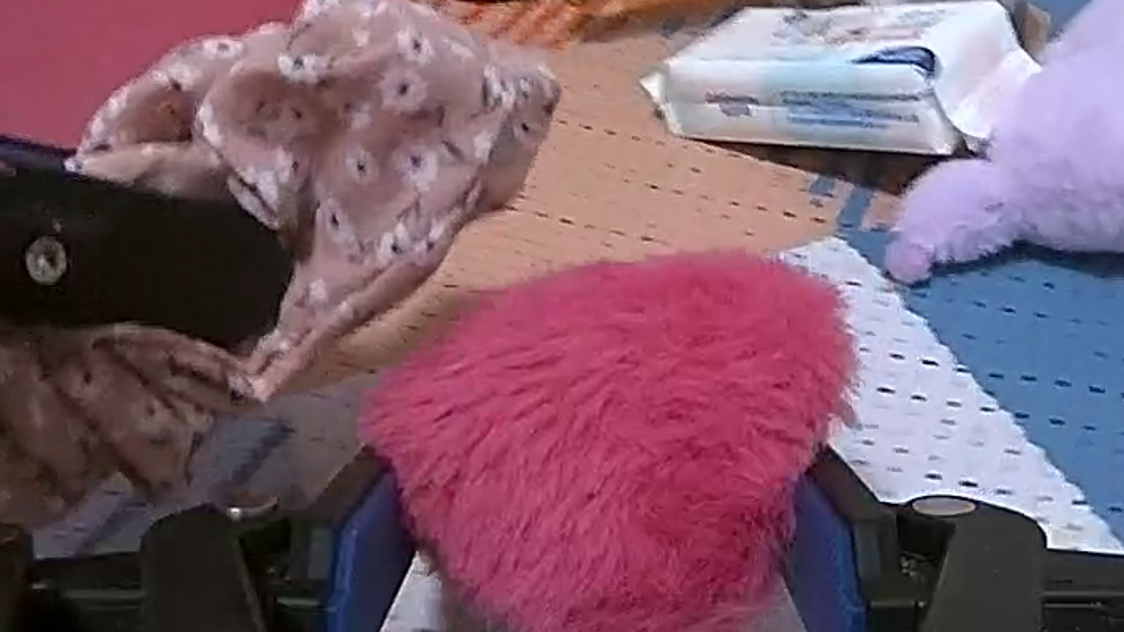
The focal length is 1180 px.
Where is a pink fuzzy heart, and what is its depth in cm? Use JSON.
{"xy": [615, 442], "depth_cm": 12.6}
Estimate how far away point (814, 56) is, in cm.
26.0
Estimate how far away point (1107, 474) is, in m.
0.189
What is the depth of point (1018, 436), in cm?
20.0
